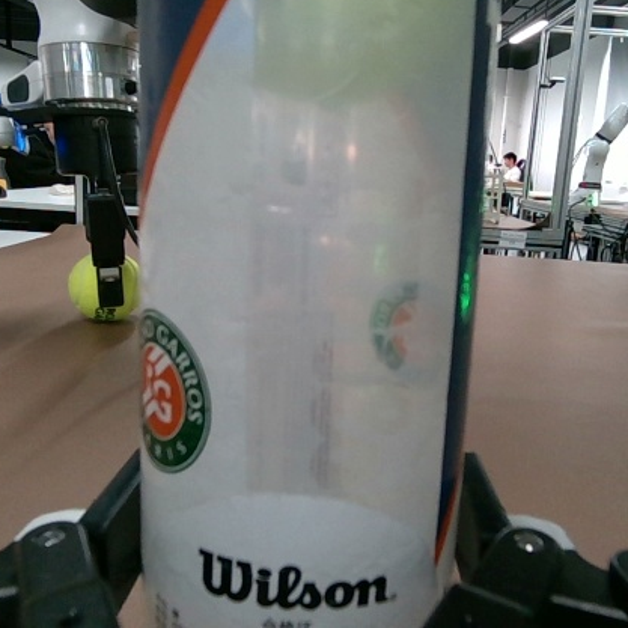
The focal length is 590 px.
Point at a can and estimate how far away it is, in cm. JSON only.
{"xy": [320, 36], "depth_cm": 8.7}
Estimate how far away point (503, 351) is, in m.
0.55
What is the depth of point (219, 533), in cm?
10.1
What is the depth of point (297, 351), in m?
0.10
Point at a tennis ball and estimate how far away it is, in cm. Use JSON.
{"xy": [83, 280], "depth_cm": 54.9}
